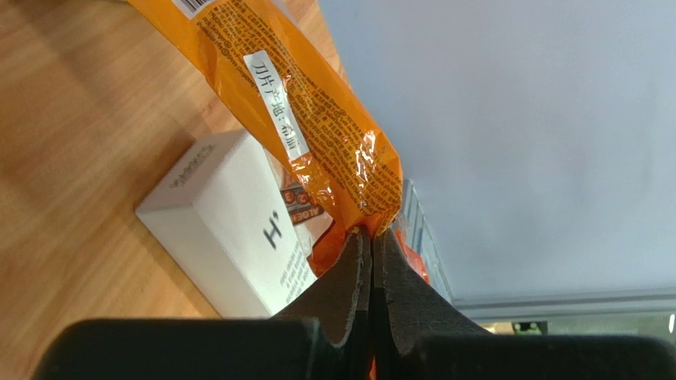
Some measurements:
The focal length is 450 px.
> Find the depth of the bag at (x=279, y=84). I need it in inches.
5.1
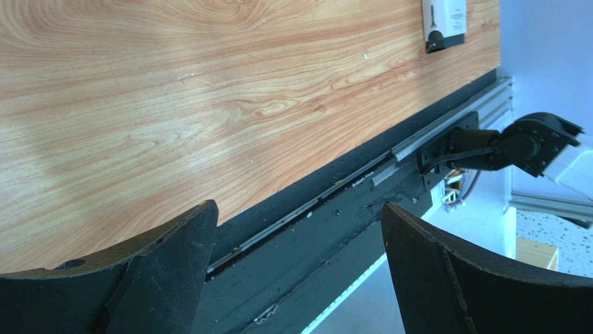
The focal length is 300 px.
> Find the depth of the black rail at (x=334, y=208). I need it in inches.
13.1
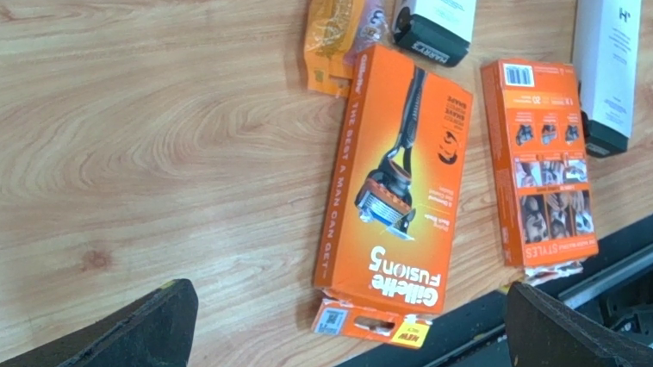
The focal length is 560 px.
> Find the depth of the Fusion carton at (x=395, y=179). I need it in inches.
15.5
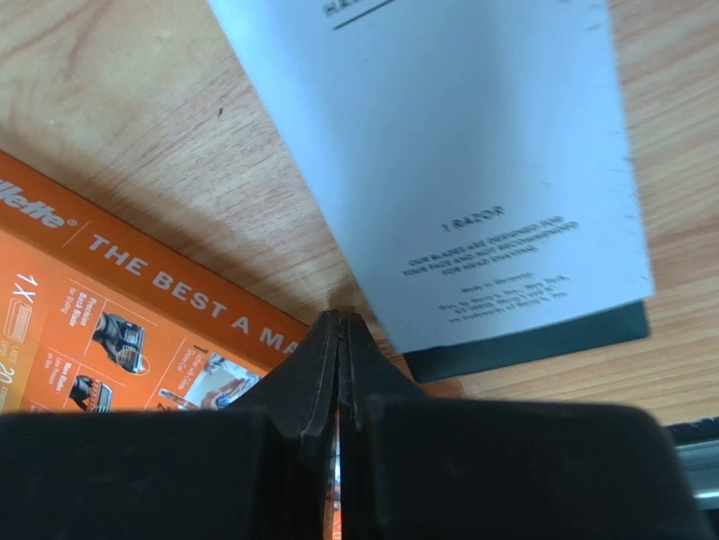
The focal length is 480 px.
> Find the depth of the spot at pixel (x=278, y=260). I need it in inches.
5.7
